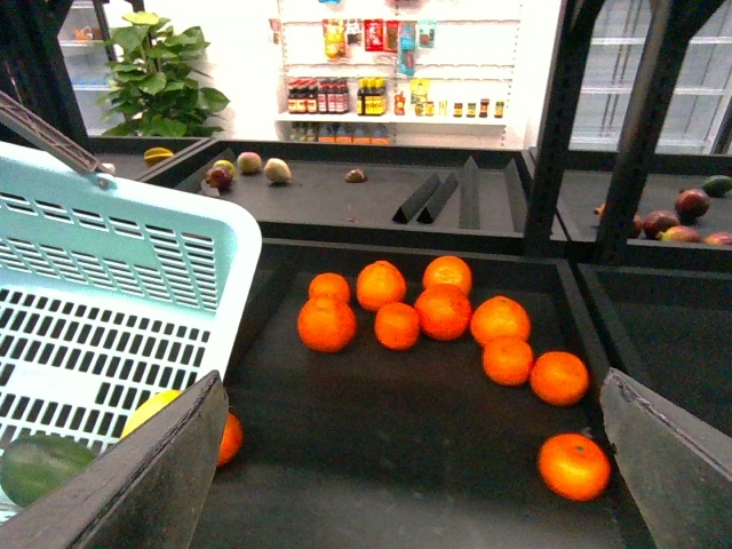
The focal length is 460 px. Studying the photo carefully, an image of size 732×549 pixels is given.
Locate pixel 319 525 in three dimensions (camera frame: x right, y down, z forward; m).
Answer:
(-0.054, 0.282, 0.520)

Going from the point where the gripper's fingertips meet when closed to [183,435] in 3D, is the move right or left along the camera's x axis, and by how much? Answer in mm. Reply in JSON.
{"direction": "left", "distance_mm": 40}

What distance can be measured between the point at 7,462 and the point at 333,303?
0.430 metres

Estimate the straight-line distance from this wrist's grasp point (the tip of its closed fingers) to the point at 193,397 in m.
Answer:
0.043

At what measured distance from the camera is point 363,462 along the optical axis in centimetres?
59.4

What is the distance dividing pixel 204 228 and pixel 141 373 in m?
0.204

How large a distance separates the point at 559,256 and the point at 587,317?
0.632 feet

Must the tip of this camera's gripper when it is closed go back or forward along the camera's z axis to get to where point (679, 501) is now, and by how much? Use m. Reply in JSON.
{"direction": "back", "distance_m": 0.023}

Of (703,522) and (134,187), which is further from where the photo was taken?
(134,187)

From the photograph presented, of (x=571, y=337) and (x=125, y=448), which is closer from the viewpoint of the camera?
(x=125, y=448)

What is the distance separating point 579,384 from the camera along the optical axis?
634 millimetres

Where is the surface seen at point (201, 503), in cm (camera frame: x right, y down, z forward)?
(-3.3, 4.4, 8.9)

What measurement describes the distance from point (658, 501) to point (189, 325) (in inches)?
19.29

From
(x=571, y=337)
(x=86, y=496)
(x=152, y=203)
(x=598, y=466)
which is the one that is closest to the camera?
(x=86, y=496)

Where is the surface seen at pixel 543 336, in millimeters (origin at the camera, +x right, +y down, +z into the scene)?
(311, 100, 799)

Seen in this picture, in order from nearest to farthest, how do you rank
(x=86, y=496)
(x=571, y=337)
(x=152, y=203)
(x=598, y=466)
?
(x=86, y=496) < (x=152, y=203) < (x=598, y=466) < (x=571, y=337)

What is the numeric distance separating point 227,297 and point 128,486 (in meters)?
0.256

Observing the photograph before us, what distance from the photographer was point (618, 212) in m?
0.822

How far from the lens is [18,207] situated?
0.389 meters

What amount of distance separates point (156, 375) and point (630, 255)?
872 millimetres

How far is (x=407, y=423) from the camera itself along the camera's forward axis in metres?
0.644

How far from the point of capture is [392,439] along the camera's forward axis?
24.51 inches

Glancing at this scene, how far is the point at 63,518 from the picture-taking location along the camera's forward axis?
0.061 meters

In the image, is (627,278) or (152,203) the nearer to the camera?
(152,203)

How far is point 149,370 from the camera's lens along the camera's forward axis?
0.468 metres

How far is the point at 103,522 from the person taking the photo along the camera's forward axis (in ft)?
0.202

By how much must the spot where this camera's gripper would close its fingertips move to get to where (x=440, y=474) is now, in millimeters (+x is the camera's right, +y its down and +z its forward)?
(87, 226, 480)
